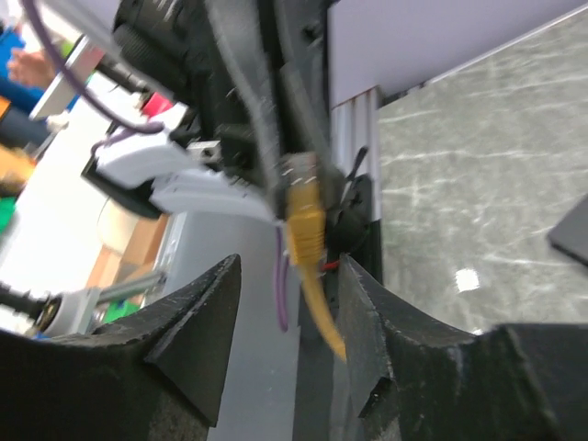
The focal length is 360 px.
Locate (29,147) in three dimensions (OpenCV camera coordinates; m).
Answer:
(-1.567, -0.411, 2.066)

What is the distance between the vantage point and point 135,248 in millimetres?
1222

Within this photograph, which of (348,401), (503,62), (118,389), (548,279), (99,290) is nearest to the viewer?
(118,389)

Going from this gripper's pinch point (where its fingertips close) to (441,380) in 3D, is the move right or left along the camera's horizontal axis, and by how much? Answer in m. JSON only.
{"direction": "right", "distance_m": 0.024}

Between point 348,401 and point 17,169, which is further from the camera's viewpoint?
point 17,169

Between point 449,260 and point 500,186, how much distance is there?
103mm

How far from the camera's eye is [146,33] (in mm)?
220

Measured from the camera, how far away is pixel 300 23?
152mm

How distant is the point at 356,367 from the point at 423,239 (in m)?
0.37

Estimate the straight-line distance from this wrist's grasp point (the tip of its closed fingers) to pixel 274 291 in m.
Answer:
0.42

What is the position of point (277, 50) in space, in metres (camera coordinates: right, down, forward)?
(-0.010, -0.070, 0.150)

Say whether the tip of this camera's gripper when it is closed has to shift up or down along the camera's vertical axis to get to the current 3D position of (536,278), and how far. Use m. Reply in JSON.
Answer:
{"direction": "down", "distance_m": 0.039}

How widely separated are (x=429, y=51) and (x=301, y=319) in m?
0.46

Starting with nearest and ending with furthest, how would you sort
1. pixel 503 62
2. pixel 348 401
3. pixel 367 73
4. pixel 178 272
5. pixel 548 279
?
pixel 548 279, pixel 348 401, pixel 503 62, pixel 367 73, pixel 178 272

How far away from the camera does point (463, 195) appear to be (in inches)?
17.08

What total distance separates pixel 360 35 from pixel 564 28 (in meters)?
0.27

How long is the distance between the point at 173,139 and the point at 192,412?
284mm

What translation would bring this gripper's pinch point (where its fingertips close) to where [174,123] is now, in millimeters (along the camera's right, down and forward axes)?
(-113, -107, 188)

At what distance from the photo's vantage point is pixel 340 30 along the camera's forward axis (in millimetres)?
560

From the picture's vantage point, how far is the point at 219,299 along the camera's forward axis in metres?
0.11

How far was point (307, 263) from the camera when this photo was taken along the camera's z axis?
14.2 cm

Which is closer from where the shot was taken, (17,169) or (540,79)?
(540,79)

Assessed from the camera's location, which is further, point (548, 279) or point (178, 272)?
point (178, 272)

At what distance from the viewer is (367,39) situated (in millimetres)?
567

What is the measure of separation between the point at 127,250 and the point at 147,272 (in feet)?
1.58

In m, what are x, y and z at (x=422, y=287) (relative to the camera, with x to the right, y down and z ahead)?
(0.139, 0.078, 0.412)

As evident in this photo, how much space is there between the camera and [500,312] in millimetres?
349
